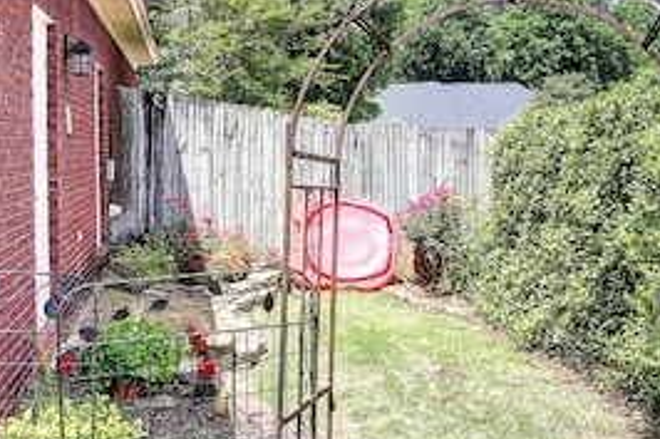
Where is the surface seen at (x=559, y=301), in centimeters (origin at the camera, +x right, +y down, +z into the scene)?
(175, 62, 650)

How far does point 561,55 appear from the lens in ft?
133

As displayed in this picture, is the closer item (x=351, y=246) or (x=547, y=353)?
(x=351, y=246)

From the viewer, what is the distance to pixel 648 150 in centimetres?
512

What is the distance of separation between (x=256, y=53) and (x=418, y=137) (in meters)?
9.15

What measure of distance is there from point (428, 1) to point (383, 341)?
4382 cm

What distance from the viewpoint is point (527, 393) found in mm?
5854

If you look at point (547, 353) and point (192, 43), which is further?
point (192, 43)

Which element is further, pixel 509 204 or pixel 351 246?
pixel 509 204

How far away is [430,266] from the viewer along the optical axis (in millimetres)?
9539

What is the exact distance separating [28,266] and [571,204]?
416 centimetres

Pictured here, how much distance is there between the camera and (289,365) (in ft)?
19.4

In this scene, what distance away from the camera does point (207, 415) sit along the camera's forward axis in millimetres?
4200

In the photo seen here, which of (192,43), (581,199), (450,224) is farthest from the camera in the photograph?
(192,43)

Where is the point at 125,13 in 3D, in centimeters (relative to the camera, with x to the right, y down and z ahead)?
(-239, -240, 880)

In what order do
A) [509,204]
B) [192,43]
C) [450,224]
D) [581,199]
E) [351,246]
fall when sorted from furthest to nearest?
1. [192,43]
2. [450,224]
3. [509,204]
4. [581,199]
5. [351,246]

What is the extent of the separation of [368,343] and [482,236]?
85.9 inches

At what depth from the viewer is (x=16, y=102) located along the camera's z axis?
437cm

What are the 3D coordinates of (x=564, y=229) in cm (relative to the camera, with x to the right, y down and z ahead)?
(183, 6, 659)

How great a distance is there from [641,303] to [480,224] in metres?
3.70

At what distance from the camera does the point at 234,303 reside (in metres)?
7.76

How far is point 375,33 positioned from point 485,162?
710cm

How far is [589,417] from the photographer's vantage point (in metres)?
5.44
